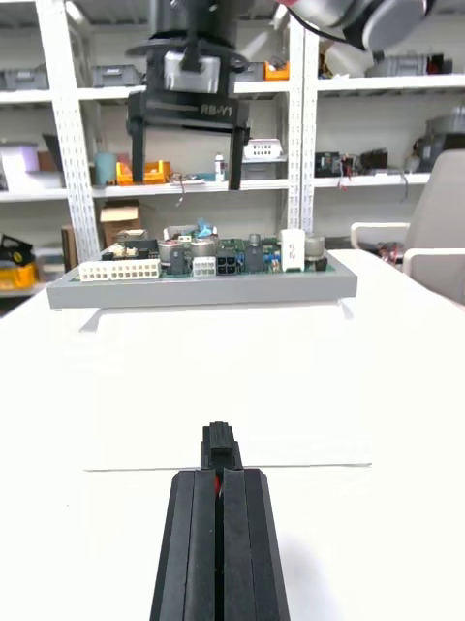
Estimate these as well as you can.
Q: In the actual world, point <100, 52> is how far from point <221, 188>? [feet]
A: 4.0
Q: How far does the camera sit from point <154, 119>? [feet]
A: 1.2
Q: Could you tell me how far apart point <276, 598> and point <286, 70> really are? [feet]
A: 8.5
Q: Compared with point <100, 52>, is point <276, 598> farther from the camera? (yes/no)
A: No.
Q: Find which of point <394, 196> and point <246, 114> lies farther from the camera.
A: point <394, 196>
